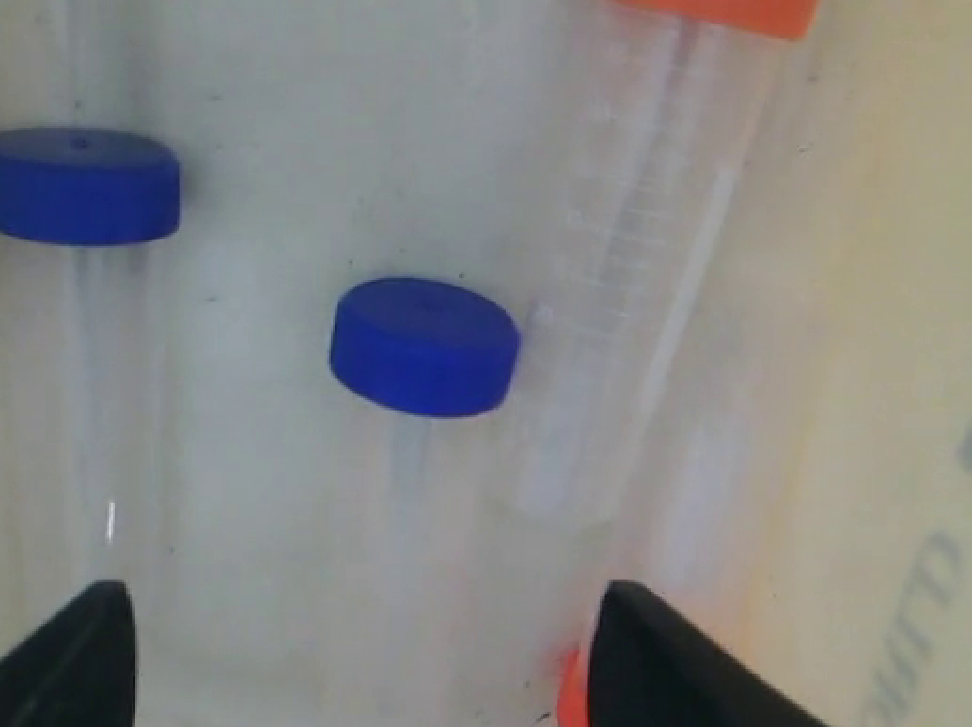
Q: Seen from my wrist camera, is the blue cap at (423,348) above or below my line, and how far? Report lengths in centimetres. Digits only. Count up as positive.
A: 2.5
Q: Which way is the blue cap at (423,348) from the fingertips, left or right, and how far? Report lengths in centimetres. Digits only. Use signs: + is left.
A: -1.0
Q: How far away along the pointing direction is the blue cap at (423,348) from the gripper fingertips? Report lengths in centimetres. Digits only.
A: 5.1
